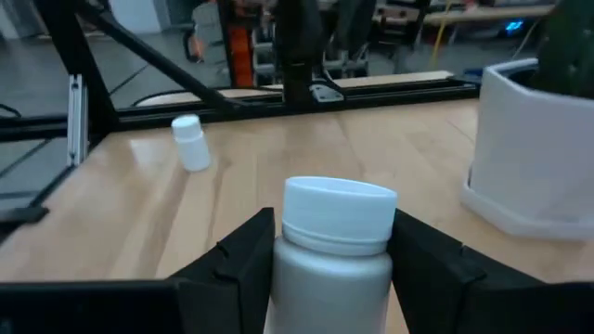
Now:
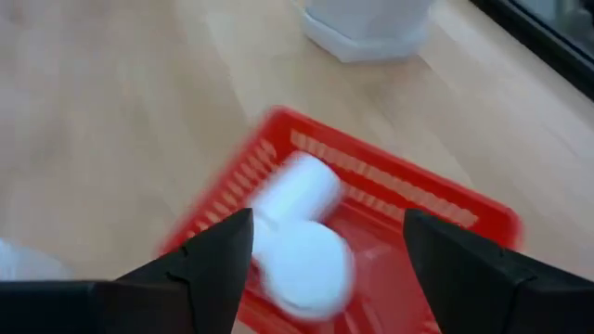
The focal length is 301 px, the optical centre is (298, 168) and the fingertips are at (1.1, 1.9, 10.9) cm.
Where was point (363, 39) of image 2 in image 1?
[531, 217]
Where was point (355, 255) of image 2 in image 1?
out of view
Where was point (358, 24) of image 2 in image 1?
[527, 203]
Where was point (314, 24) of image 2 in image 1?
[472, 194]
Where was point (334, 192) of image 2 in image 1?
out of view
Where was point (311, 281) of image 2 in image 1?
out of view
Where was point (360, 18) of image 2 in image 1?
[530, 198]
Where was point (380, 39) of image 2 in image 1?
[553, 221]
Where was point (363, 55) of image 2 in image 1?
[530, 230]
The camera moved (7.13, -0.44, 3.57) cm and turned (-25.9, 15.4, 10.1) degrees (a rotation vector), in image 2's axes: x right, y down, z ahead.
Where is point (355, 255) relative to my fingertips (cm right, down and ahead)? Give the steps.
Same point in image 1: out of view, so can't triangulate
Depth ≈ 20.0 cm
Right of the camera = (x - centre x) * depth / focal length = (355 - 298) * 20.0 / 301 = 3.8 cm
Down from the camera = (y - centre y) * depth / focal length = (255 - 168) * 20.0 / 301 = 5.8 cm
Offset = (right, down, depth) - fingertips = (3.8, 5.8, 20.0) - (1.1, 1.9, 10.9) = (2.7, 3.9, 9.1) cm
Between the fingers? no
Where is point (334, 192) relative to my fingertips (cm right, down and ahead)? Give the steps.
Same point in image 1: out of view, so can't triangulate
Depth ≈ 18.9 cm
Right of the camera = (x - centre x) * depth / focal length = (334 - 298) * 18.9 / 301 = 2.3 cm
Down from the camera = (y - centre y) * depth / focal length = (192 - 168) * 18.9 / 301 = 1.5 cm
Offset = (right, down, depth) - fingertips = (2.3, 1.5, 18.9) - (1.1, 1.9, 10.9) = (1.2, -0.4, 8.0) cm
Between the fingers? no
